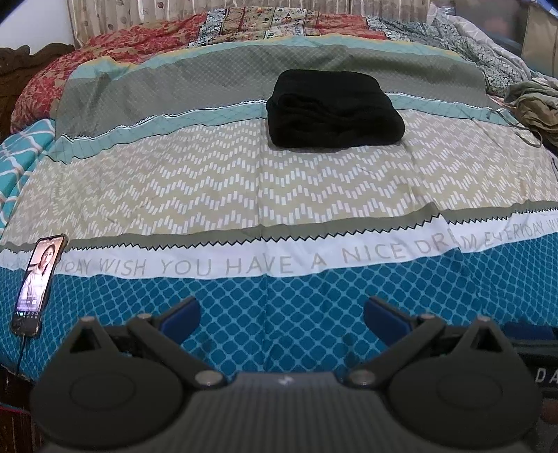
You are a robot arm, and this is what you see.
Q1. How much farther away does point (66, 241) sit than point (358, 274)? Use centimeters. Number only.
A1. 6.4

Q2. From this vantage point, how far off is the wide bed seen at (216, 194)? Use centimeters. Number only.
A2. 30.5

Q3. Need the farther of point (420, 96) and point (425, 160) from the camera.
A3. point (420, 96)

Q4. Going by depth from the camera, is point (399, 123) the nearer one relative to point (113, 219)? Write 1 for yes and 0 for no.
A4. 0

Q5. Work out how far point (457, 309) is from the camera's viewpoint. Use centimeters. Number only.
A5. 17.2

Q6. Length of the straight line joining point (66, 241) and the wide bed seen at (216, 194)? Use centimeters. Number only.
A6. 23.5

